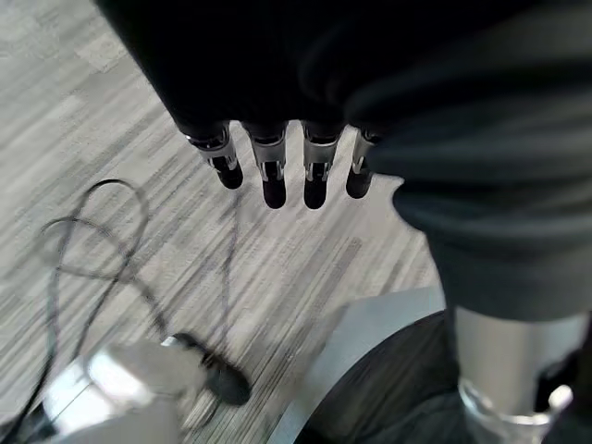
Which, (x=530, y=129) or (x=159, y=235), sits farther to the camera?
(x=159, y=235)

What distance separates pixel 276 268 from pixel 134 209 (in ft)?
1.10

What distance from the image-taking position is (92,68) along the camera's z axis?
2.163 ft

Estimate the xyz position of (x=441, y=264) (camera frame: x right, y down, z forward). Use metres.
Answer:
(0.041, 0.007, 0.085)

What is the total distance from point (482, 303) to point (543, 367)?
6.6 centimetres

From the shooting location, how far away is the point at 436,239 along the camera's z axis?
0.08 meters

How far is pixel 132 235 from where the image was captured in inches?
24.34

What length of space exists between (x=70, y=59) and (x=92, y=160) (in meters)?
0.25

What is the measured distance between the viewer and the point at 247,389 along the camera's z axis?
581mm

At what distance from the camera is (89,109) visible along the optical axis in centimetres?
64.4

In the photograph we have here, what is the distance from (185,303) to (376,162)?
62.7cm

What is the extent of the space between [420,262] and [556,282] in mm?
753

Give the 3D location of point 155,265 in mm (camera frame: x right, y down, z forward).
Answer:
(-314, 55, 618)

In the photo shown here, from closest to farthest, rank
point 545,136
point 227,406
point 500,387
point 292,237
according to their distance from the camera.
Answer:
point 545,136, point 500,387, point 227,406, point 292,237

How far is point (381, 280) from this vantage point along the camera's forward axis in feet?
2.41

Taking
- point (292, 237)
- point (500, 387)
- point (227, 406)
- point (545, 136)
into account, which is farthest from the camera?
point (292, 237)

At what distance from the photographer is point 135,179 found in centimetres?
63.9

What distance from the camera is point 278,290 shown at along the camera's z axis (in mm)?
667

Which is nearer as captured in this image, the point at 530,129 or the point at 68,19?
the point at 530,129

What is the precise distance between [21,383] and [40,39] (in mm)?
738

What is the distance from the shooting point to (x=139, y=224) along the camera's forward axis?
62.5 centimetres

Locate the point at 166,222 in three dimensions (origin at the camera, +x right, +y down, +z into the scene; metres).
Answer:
(-0.299, -0.037, 0.637)

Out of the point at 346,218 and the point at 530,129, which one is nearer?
the point at 530,129
